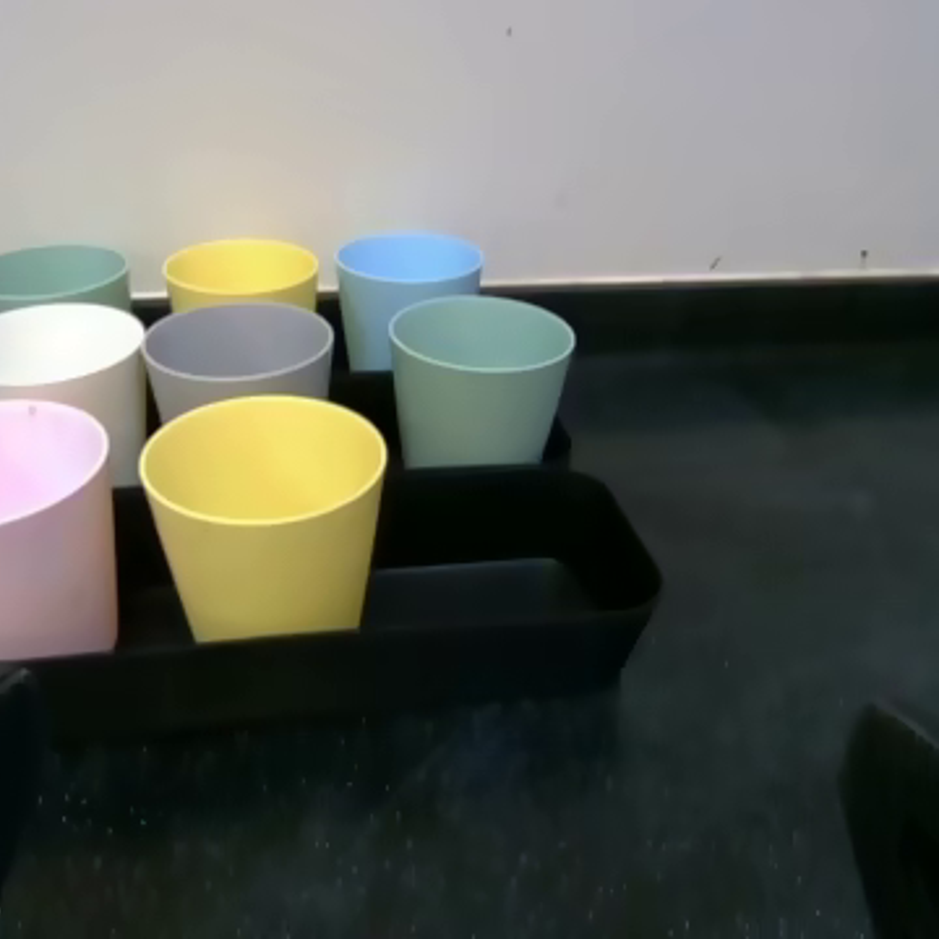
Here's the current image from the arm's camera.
- gripper tip distance to the tray at (598, 588): 9.7 inches
